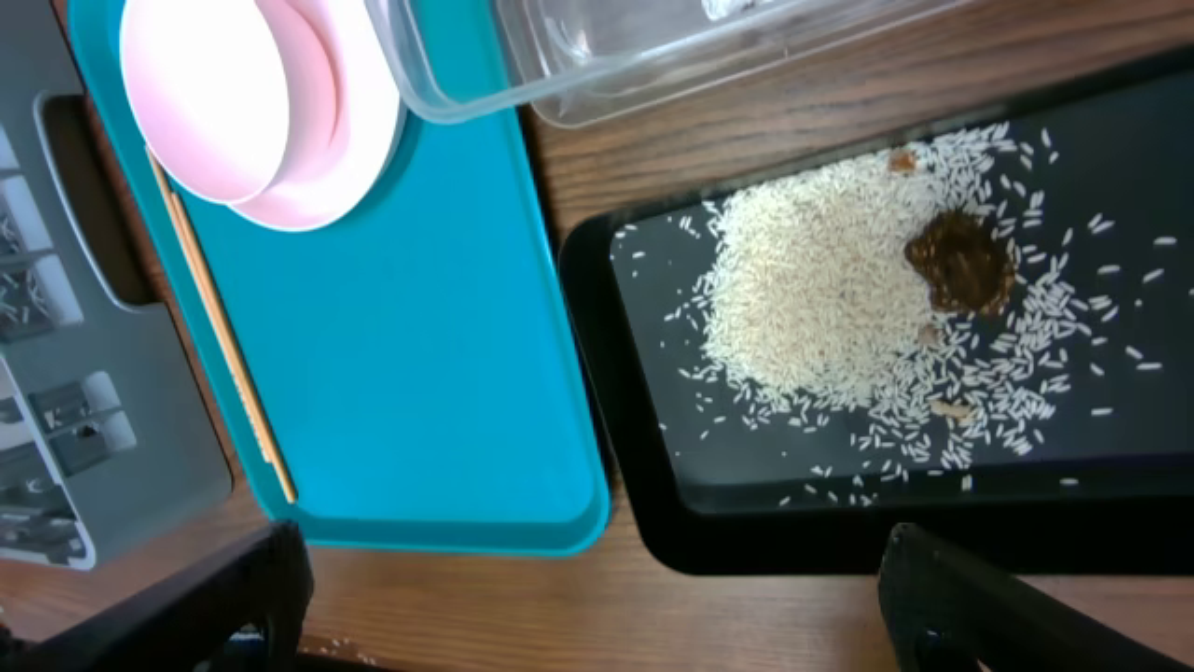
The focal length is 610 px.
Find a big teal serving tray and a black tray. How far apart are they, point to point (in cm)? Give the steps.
Big teal serving tray: pixel (396, 307), depth ≈ 37.4 cm
Black tray: pixel (1109, 525), depth ≈ 25.4 cm
Gap across the image ≈ 35.4 cm
Depth gap = 37.4 − 25.4 = 12.0 cm
Distance = √(gap across the image² + depth gap²) = √(35.4² + 12.0²) = 37.4 cm
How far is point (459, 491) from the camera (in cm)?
40.4
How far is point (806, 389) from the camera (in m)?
0.292
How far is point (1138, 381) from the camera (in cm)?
24.1
